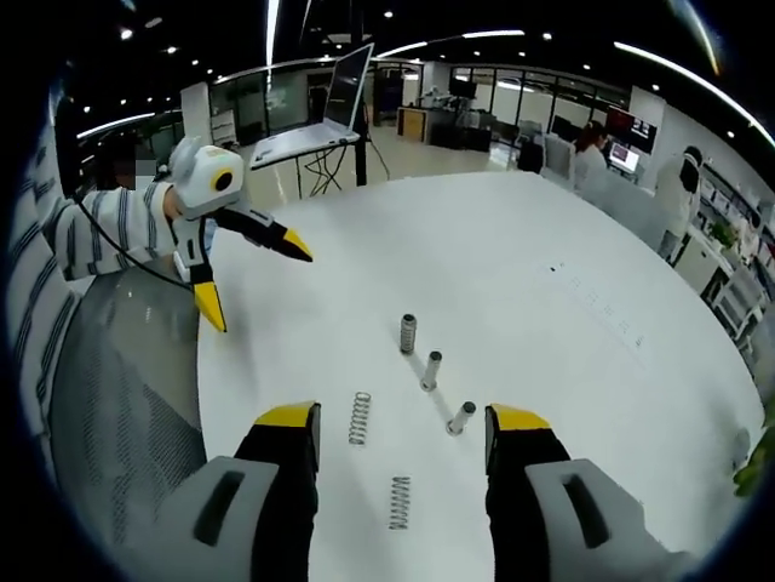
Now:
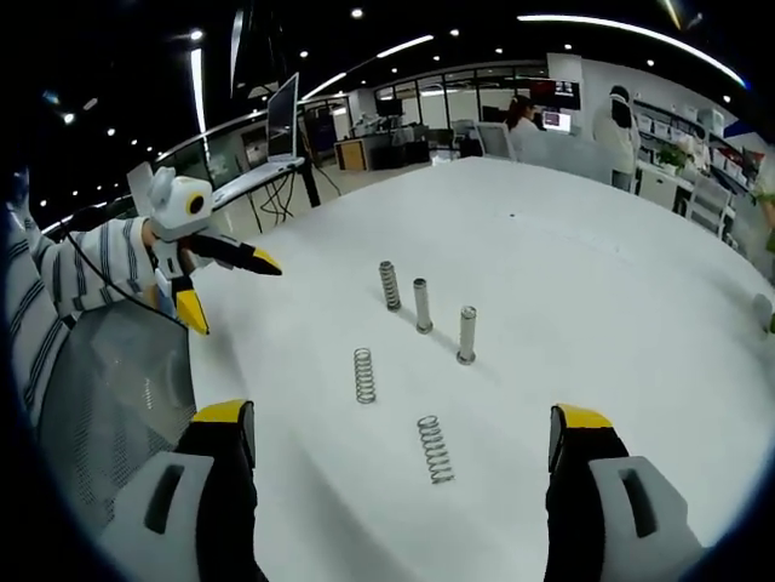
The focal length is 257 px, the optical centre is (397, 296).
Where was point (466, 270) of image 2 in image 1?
[488, 328]
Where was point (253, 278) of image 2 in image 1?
[281, 259]
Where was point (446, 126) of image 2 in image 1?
[513, 122]
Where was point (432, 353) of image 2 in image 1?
[427, 414]
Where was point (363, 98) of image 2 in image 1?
[439, 71]
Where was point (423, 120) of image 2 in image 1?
[492, 110]
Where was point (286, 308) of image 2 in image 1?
[303, 311]
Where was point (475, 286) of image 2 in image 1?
[490, 351]
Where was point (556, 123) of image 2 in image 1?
[623, 158]
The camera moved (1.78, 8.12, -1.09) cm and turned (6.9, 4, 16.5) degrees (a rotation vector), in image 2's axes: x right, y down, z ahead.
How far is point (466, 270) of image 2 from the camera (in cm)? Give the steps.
Same point in image 1: (488, 328)
Lens distortion: small
Without the rotation = (488, 328) rotated by (-6.9, -4, -16.5) degrees = (479, 334)
Shift in y = 334 - 270 = 64 px
Pixels from centre = 334 - 296 = 38 px
Depth = (focal length * move down - pixels from centre * move ahead) / shift = (257 * 8.12 - 38 * (-1.09)) / 64 = (2086.84 - (-41.42)) / 64 = 2128.26 / 64 = 33.3 cm
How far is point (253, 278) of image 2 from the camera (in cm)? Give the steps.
Same point in image 1: (281, 259)
Lens distortion: too large to triangulate
Estimated depth ~ 40.9 cm
